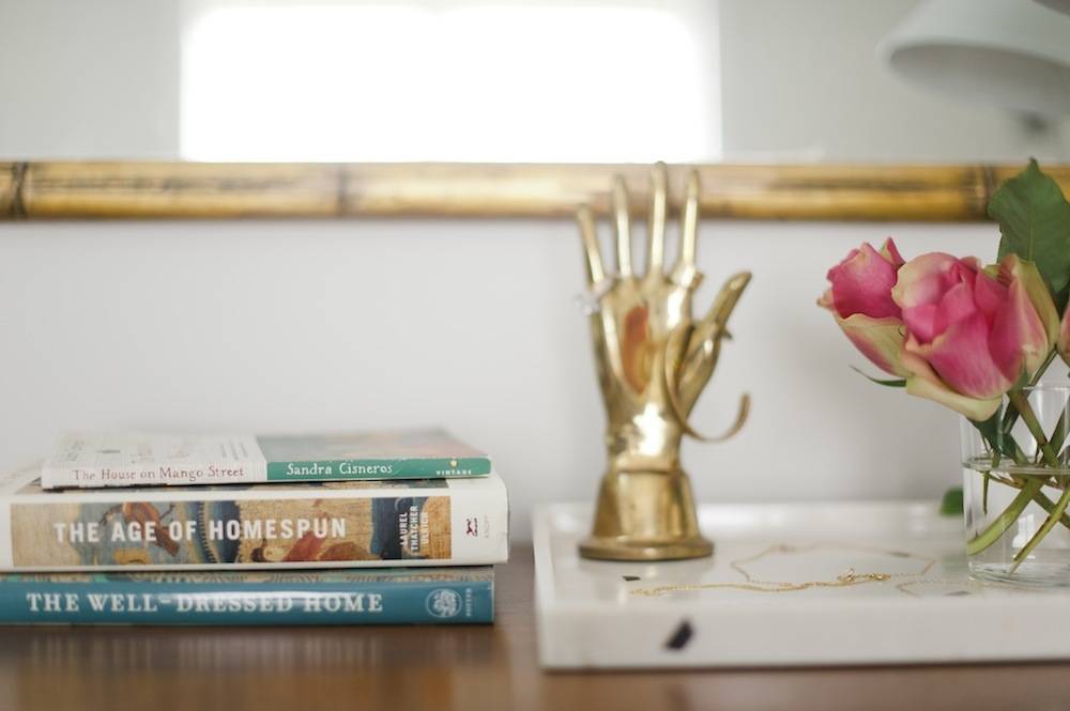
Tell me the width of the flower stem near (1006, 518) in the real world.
0.3 inches.
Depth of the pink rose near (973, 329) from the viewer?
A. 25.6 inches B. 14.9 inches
A
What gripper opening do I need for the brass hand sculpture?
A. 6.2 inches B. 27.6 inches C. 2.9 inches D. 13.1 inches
C
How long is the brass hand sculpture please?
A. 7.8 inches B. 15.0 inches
A
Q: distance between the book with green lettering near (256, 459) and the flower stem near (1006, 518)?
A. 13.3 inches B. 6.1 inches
A
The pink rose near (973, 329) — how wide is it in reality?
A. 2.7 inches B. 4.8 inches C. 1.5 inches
A
